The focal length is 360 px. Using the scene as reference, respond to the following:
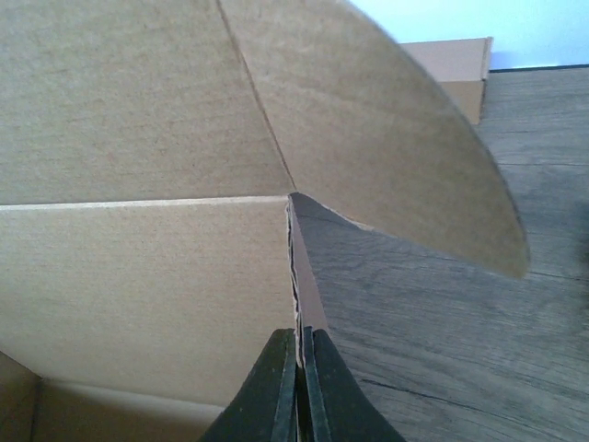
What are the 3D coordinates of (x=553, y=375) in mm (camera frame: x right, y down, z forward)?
(168, 99, 228)

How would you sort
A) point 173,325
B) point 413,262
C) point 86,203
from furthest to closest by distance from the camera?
1. point 413,262
2. point 173,325
3. point 86,203

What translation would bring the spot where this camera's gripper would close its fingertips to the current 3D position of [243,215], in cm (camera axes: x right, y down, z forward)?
(-1.5, -3.6, 0.3)

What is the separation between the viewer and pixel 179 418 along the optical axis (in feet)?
0.783

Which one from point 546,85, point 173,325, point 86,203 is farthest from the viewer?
point 546,85

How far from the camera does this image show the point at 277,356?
0.076 meters

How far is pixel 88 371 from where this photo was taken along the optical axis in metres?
0.234

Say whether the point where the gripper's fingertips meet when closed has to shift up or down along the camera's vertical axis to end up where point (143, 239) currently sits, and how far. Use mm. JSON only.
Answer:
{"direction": "up", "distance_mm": 28}

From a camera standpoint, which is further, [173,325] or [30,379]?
[30,379]

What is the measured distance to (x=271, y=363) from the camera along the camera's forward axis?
0.073m

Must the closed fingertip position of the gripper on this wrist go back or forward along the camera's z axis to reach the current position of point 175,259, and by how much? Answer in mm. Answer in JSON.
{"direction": "forward", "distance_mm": 27}

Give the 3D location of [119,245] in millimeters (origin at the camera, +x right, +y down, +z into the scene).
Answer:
(-60, 9, 124)

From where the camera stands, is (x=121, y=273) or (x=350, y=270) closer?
(x=121, y=273)

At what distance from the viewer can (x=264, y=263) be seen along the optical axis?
0.113m

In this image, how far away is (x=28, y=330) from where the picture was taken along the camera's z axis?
204 millimetres

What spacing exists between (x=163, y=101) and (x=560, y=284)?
0.995ft

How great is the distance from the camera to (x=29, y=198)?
0.383 ft

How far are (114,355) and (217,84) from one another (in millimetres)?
194

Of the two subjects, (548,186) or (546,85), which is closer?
(548,186)

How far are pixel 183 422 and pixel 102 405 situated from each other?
65 millimetres

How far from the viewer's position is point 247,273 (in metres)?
0.118

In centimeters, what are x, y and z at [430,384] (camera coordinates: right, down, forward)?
(9.3, 11.1, 24.2)

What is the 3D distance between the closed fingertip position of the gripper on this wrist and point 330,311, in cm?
20.6

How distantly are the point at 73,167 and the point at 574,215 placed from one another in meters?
0.355

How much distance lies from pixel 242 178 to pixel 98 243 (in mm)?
73

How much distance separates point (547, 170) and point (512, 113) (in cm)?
9.4

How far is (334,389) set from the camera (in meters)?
0.063
